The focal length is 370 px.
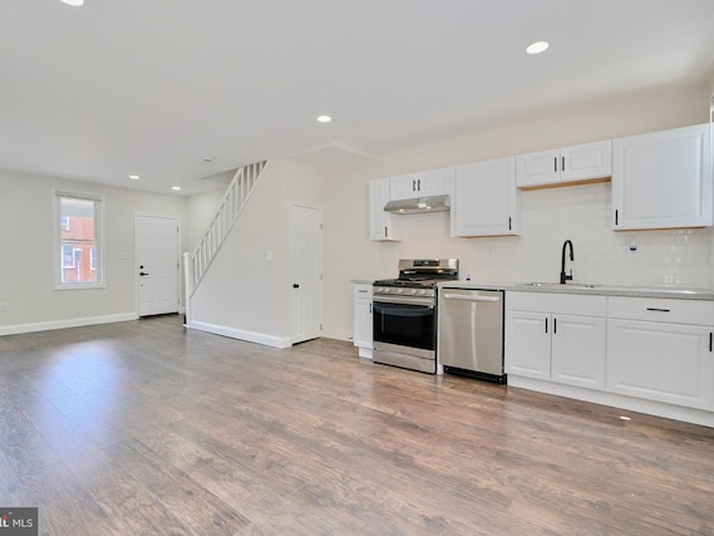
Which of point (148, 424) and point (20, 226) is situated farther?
point (20, 226)

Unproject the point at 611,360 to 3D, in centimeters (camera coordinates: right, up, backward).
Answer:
(205, -75, -302)

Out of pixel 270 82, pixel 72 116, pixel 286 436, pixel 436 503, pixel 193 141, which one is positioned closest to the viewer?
pixel 436 503

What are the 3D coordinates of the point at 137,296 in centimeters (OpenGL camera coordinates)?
(-447, -59, -750)

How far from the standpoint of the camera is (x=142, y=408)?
303 centimetres

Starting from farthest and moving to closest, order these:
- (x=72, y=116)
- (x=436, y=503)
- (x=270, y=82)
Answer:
(x=72, y=116) > (x=270, y=82) > (x=436, y=503)

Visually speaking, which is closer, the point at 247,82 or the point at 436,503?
the point at 436,503

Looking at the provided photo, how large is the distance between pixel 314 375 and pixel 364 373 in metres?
0.53

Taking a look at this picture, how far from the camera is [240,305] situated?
5666 mm

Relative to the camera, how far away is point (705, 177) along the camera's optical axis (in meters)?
2.87

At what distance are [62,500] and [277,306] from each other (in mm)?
3345

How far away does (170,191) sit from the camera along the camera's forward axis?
7.72 metres

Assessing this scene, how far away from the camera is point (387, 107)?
3519mm

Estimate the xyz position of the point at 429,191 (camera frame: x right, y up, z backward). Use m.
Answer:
(0.85, 0.89, -4.34)

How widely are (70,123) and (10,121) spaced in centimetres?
57

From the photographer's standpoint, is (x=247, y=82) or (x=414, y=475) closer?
(x=414, y=475)

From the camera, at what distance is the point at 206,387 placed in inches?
139

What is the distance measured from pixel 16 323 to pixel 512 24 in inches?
309

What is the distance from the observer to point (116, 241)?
7.16 meters

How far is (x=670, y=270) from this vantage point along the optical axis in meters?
3.26

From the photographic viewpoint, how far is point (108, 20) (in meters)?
2.21

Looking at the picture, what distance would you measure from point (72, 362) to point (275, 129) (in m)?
3.65

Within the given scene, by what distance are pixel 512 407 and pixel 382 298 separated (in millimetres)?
1801
